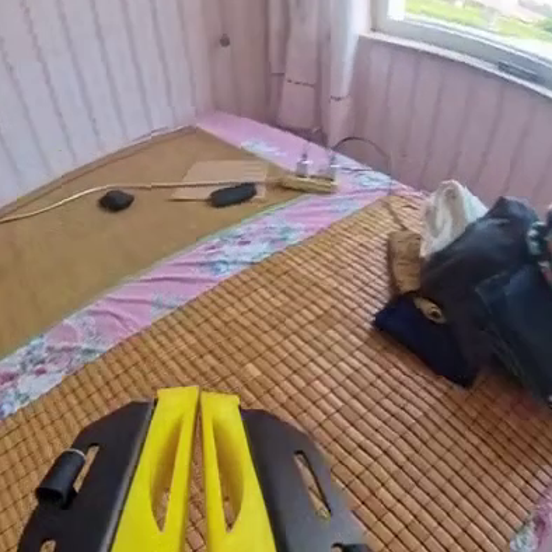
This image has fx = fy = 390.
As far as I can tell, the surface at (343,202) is 1.21m from the camera.
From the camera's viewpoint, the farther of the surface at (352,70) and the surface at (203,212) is the surface at (352,70).
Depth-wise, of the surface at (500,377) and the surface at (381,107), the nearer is the surface at (500,377).
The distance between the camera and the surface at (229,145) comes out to 1.60m.
